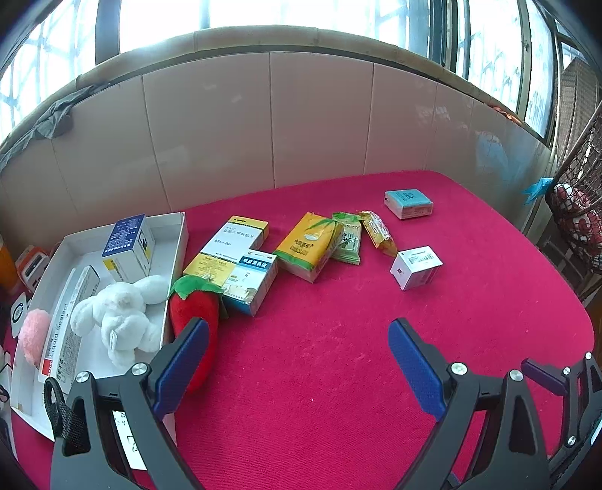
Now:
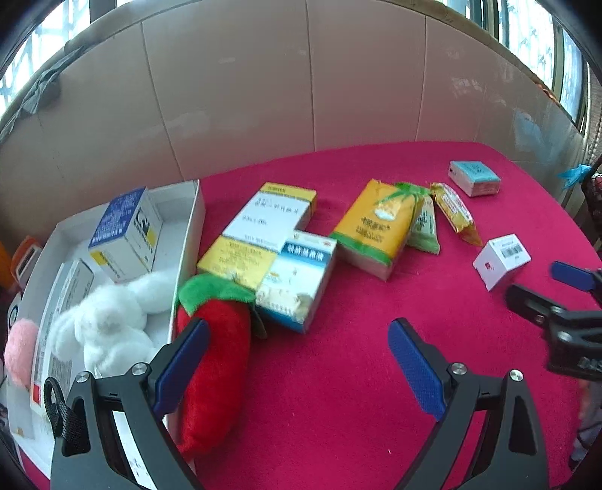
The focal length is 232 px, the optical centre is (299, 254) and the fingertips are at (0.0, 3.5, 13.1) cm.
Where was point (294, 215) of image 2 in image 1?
[250, 238]
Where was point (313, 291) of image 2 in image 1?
[257, 286]
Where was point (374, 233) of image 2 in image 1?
[302, 250]
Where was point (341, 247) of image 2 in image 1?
[280, 259]
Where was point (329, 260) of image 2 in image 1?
[270, 267]
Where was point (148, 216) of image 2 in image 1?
[146, 237]
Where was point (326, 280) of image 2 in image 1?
[270, 282]
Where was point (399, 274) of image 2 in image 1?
[324, 279]
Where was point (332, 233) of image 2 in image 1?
[275, 251]
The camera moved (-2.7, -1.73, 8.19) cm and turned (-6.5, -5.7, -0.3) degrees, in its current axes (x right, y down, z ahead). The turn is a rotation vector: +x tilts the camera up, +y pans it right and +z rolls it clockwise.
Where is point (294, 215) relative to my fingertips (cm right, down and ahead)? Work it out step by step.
Same point in image 1: (250, 238)
Lens distortion: small
With the camera's turn undone = (250, 238) rotated by (6.5, 5.7, 0.3) degrees = (273, 211)
Disparity in x = 273 − 294 = -21 px
Pixels from centre = 273 − 299 = -26 px
Depth = (focal length × move right − pixels from centre × move ahead) / disparity = (232 × (-2.7) − (-26) × 8.19) / (-21) = (-626.4 − (-212.94)) / (-21) = -413.46 / (-21) = 19.7 cm
Right of the camera = (x − centre x) × depth / focal length = (294 − 299) × 19.7 / 232 = -0.4 cm
Down from the camera = (y − centre y) × depth / focal length = (215 − 254) × 19.7 / 232 = -3.3 cm
From the fingertips = (right, down, depth) − fingertips = (-0.4, -3.3, 19.7) − (0.0, 3.5, 13.1) = (-0.4, -6.8, 6.6) cm
Between the fingers? no
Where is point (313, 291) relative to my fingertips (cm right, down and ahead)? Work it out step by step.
Same point in image 1: (257, 286)
Lens distortion: small
With the camera's turn undone = (257, 286) rotated by (6.5, 5.7, 0.3) degrees = (281, 259)
Disparity in x = 281 − 313 = -32 px
Pixels from centre = 281 − 299 = -18 px
Depth = (focal length × move right − pixels from centre × move ahead) / disparity = (232 × (-2.7) − (-18) × 8.19) / (-32) = (-626.4 − (-147.42)) / (-32) = -478.98 / (-32) = 15.0 cm
Right of the camera = (x − centre x) × depth / focal length = (313 − 299) × 15.0 / 232 = 0.9 cm
Down from the camera = (y − centre y) × depth / focal length = (291 − 254) × 15.0 / 232 = 2.4 cm
From the fingertips = (right, down, depth) − fingertips = (0.9, 2.4, 15.0) − (0.0, 3.5, 13.1) = (0.9, -1.1, 1.9) cm
Between the fingers? no
